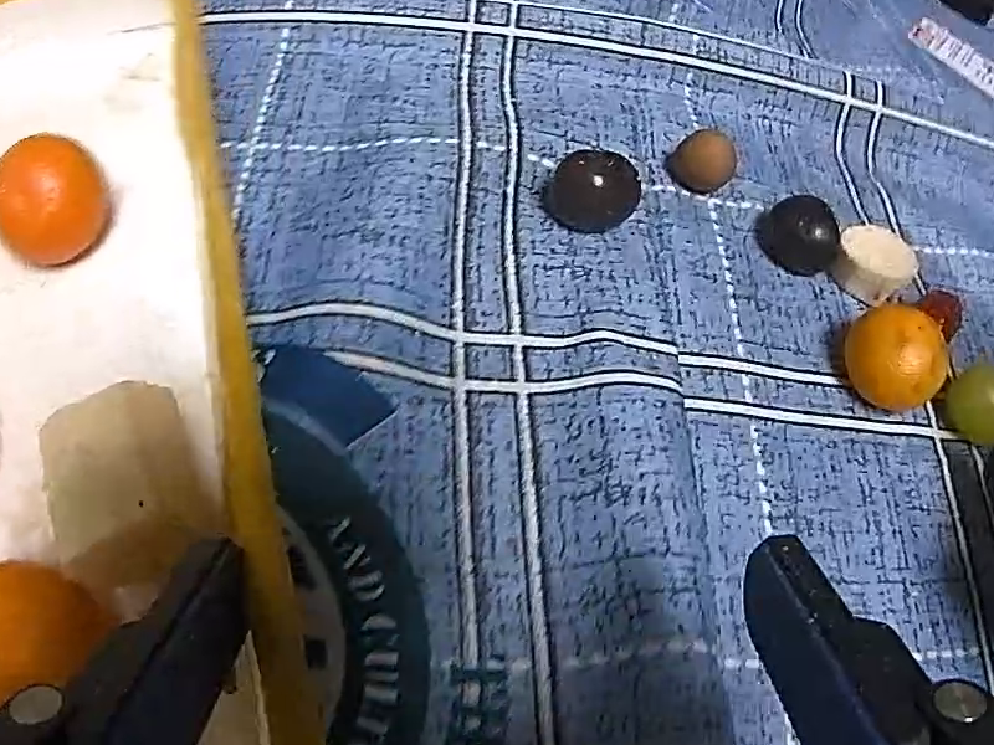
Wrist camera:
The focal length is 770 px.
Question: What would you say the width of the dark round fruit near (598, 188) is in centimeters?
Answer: A gripper closing on the dark round fruit near (598, 188) needs an opening of about 2.6 cm.

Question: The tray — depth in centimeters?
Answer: From where the picture was taken, the tray is about 23.4 cm away.

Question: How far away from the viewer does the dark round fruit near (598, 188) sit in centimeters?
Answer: The dark round fruit near (598, 188) sits 22.2 cm from the camera.

